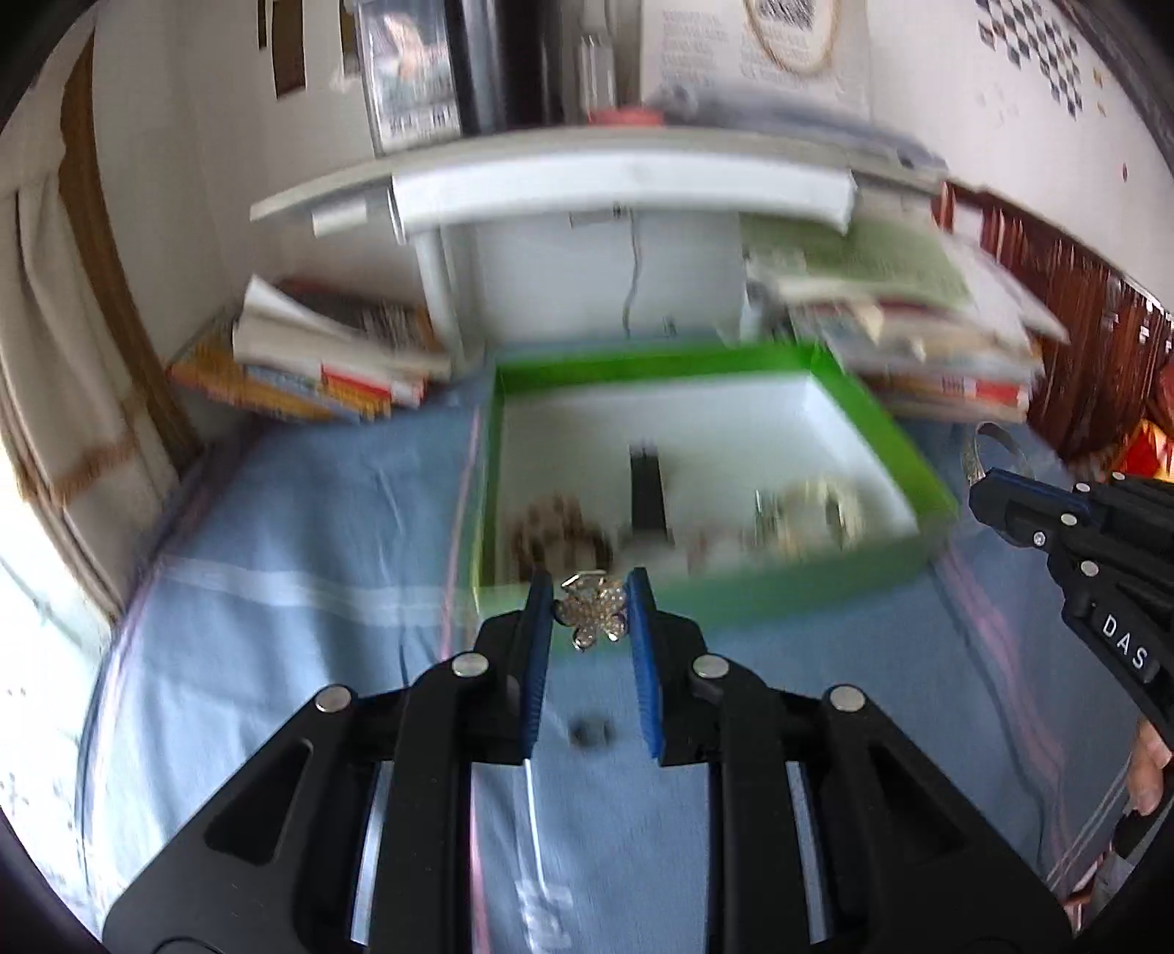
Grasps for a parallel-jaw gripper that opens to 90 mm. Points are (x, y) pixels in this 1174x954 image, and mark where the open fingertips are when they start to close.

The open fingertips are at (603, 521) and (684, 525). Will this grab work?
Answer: No

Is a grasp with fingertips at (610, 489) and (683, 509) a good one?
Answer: Yes

